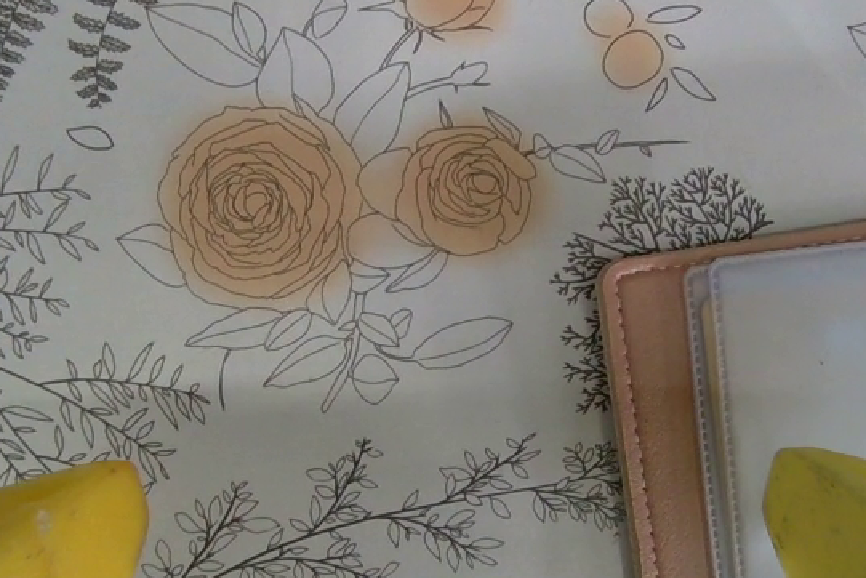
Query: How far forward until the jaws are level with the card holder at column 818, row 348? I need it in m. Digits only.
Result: 0.037
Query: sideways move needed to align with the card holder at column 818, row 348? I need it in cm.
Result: right 7.5
